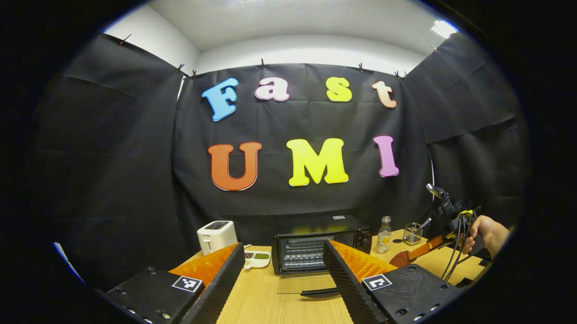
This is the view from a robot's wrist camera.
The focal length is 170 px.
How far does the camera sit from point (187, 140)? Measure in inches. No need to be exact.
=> About 33in.
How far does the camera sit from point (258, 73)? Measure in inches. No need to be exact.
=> About 40in.
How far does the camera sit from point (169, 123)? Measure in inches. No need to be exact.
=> About 30in.
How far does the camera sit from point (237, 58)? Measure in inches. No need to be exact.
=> About 43in.
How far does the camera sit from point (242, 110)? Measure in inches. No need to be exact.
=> About 37in.
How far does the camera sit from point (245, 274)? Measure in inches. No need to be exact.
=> About 18in.
